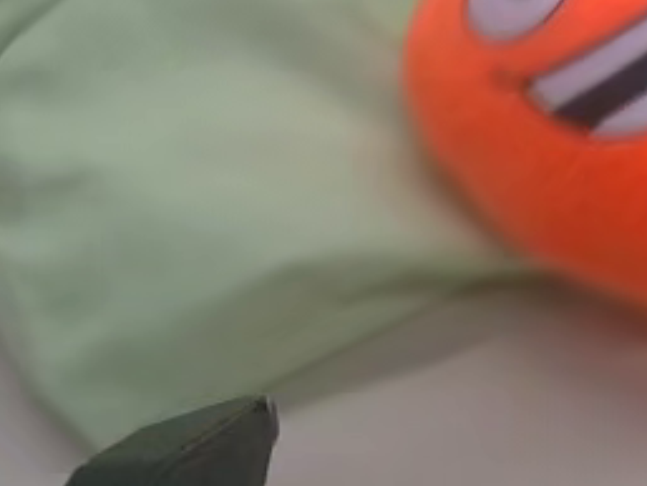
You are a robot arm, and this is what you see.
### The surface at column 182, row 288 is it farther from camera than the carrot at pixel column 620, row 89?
Yes.

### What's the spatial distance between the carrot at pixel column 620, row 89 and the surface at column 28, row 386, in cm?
Close to 13.3 cm.

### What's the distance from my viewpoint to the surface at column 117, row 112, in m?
Somewhere near 0.220 m.

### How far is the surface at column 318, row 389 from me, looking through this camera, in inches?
About 7.7 in.

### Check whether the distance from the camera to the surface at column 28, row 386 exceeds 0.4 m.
No.

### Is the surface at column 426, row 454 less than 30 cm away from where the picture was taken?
Yes.

